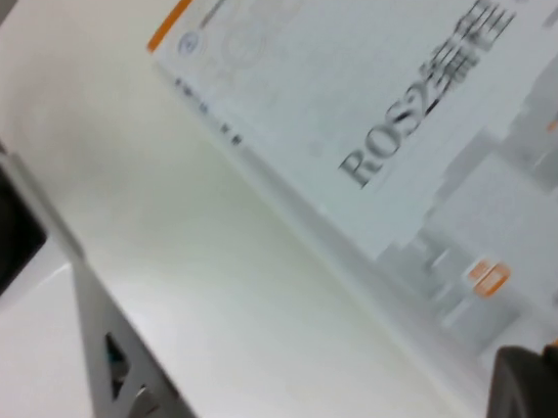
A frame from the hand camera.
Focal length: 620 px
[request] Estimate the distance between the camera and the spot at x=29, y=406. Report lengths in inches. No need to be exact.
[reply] 17in.
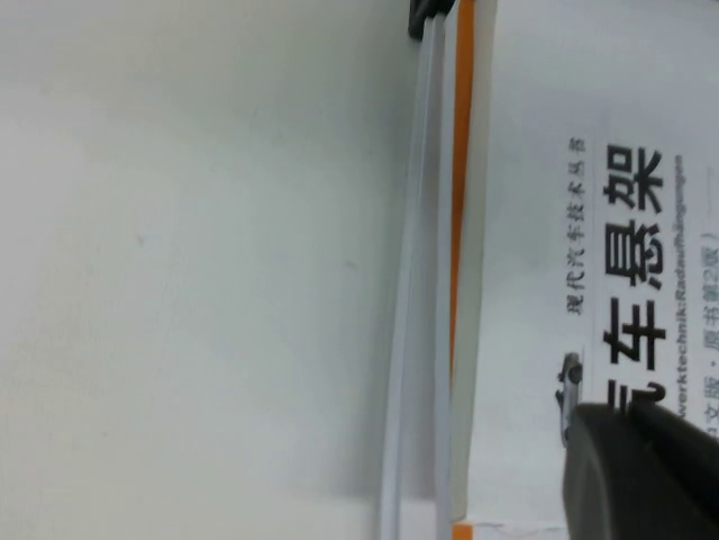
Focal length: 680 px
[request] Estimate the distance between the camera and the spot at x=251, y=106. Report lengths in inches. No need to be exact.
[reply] 12in.
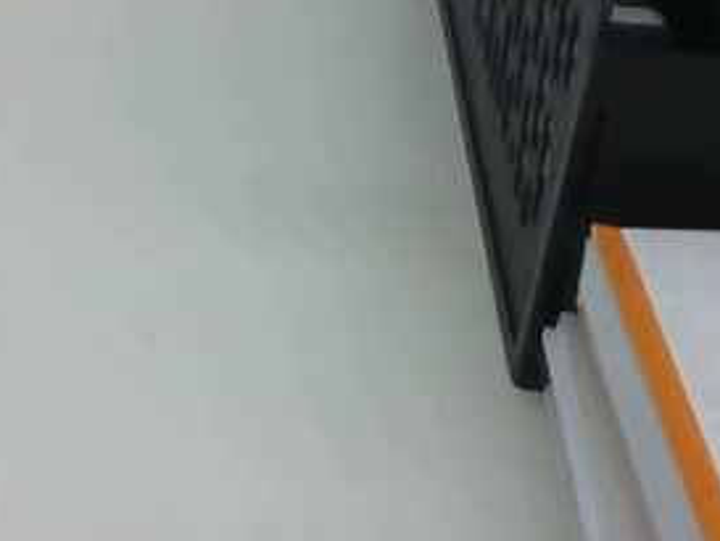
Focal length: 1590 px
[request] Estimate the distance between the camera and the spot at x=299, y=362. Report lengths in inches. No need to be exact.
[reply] 16in.
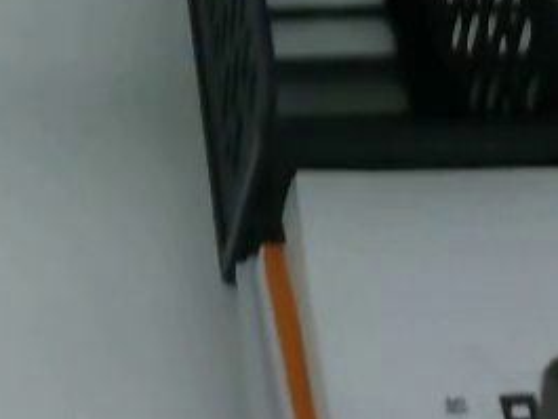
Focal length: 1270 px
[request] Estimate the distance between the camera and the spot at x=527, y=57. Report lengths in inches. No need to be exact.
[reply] 17in.
